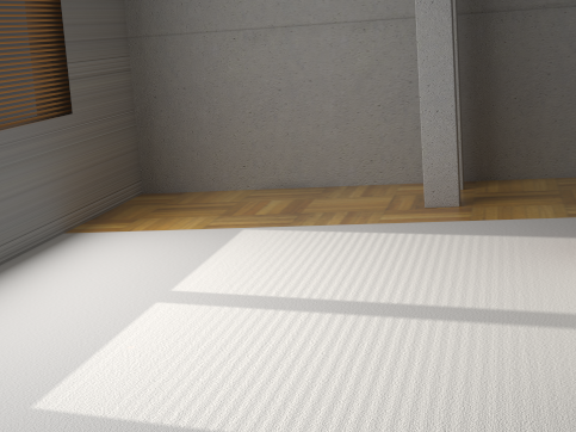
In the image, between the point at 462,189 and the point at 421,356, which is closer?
the point at 421,356

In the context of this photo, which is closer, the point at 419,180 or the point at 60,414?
the point at 60,414

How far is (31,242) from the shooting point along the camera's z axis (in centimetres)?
569

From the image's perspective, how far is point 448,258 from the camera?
4.79 metres

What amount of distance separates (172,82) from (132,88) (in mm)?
289

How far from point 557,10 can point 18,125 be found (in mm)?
3403

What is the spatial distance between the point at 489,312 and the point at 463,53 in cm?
329

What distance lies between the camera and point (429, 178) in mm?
6066

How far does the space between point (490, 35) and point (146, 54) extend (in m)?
2.33

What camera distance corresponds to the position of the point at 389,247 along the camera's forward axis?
5107 millimetres

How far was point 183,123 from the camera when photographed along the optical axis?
7.29 metres

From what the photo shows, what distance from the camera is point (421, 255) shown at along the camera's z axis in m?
4.88

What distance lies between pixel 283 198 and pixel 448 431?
13.4 ft

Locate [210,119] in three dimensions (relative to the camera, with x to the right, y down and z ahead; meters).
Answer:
(-0.53, -0.66, 7.24)

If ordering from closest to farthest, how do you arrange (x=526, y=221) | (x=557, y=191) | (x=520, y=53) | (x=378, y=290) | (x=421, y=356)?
(x=421, y=356) < (x=378, y=290) < (x=526, y=221) < (x=557, y=191) < (x=520, y=53)

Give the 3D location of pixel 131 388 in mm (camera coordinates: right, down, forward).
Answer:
(-491, 542, 3315)

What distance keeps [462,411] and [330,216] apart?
317 centimetres

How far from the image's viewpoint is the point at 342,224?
576 cm

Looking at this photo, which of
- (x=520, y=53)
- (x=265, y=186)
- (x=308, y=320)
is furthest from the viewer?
(x=265, y=186)

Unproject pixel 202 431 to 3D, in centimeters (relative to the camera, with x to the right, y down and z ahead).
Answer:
(-24, 60, 291)

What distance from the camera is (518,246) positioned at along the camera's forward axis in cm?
494

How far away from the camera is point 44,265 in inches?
207

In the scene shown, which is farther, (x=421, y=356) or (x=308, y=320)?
(x=308, y=320)
